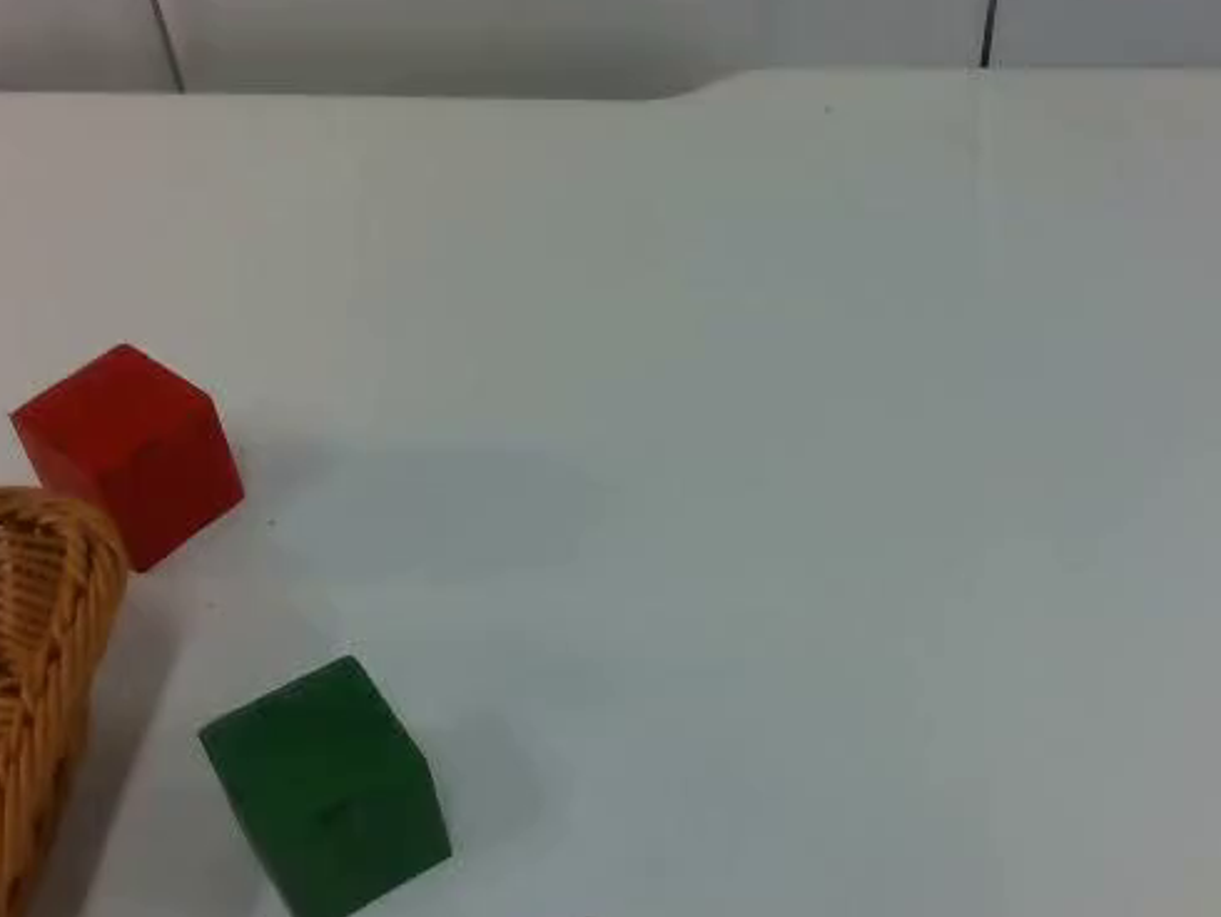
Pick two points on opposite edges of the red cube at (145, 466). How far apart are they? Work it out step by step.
Actual size ≈ 6.6 cm
Opposite edges: (76, 372), (192, 531)
Size in the image = √((192 − 76)² + (531 − 372)²) = 197 px
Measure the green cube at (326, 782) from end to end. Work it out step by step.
Actual size ≈ 6.6 cm
Opposite edges: (276, 691), (386, 890)
Size in the image = √((386 − 276)² + (890 − 691)²) = 227 px
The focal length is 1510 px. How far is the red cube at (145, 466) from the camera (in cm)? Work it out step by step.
Depth = focal length × actual size ÷ size in the image = 1510 × 6.6 ÷ 197 = 50.6 cm
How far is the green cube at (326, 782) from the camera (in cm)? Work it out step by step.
Depth = focal length × actual size ÷ size in the image = 1510 × 6.6 ÷ 227 = 43.9 cm
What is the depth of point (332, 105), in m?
0.74
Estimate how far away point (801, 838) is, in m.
0.46
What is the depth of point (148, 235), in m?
0.67
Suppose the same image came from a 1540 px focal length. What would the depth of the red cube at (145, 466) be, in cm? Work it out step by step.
Depth = focal length × actual size ÷ size in the image = 1540 × 6.6 ÷ 197 = 51.6 cm
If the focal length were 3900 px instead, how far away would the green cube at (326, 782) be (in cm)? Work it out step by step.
Depth = focal length × actual size ÷ size in the image = 3900 × 6.6 ÷ 227 = 113.4 cm
